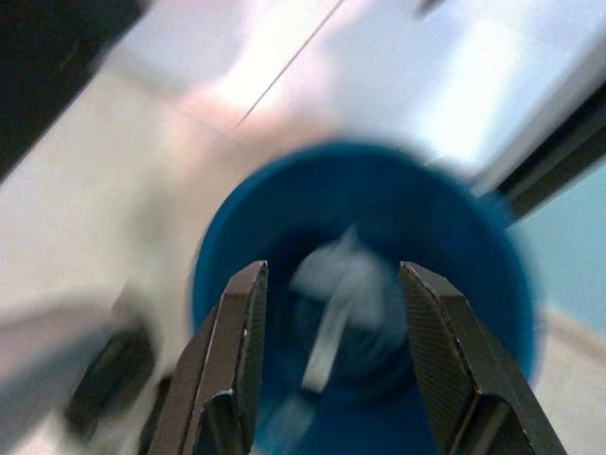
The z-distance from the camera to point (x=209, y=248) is thirty-two centimetres.
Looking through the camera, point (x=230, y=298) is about nine centimetres away.
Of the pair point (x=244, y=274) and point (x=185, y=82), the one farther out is point (x=185, y=82).
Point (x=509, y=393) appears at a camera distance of seven centimetres.
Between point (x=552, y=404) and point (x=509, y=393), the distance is sixty-one centimetres.
